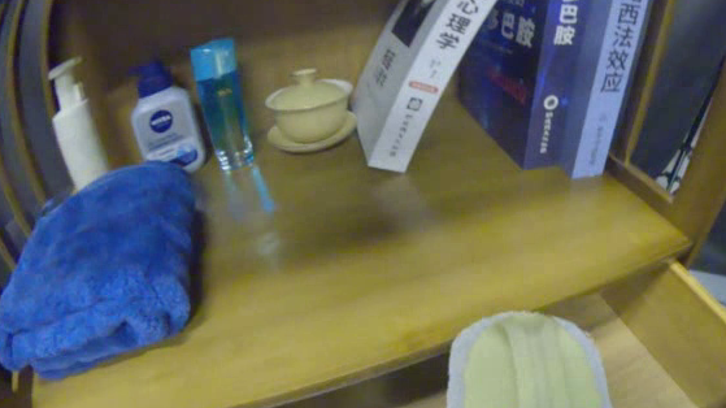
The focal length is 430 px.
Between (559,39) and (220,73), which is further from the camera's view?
(220,73)

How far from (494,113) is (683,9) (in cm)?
53.7

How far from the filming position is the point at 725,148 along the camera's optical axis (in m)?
0.207

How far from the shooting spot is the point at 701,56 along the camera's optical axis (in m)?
0.636

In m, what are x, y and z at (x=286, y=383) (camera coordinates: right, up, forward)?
(-0.050, -0.105, 0.213)

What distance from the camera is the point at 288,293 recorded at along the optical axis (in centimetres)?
27.1

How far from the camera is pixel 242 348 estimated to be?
0.780 ft

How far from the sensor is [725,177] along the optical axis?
211mm

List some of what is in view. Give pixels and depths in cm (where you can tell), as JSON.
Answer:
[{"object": "folded blue towel", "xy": [98, 269]}, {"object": "saucer", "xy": [295, 147], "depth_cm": 40.6}, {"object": "clear blue bottle", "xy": [221, 100]}, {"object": "white pump bottle", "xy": [74, 124]}, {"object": "blue-capped white bottle", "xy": [166, 120]}]

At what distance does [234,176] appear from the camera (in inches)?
16.41

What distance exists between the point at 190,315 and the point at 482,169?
27.2 centimetres

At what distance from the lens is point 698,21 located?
1.846 feet

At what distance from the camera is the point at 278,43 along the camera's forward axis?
44.1 cm

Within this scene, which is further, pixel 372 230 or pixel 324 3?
pixel 324 3

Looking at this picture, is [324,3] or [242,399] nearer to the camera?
[242,399]

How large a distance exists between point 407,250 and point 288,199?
0.129m

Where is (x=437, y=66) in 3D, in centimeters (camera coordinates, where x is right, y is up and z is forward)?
(4.8, 12.2, 31.6)

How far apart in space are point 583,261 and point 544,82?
6.54 inches
